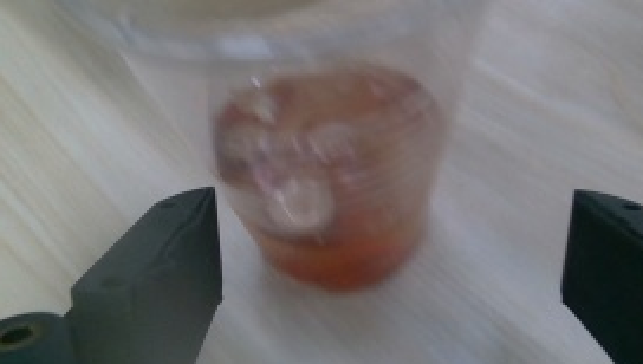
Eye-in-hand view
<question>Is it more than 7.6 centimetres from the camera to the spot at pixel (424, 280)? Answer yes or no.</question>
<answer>yes</answer>
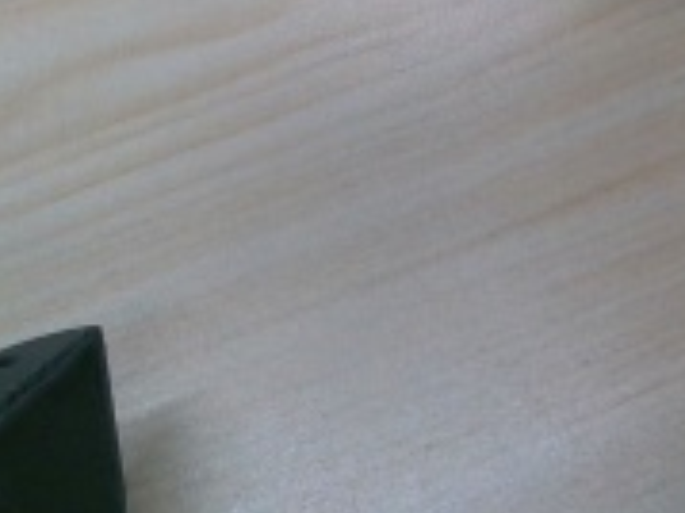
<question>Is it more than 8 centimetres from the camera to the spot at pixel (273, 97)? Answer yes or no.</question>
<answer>yes</answer>
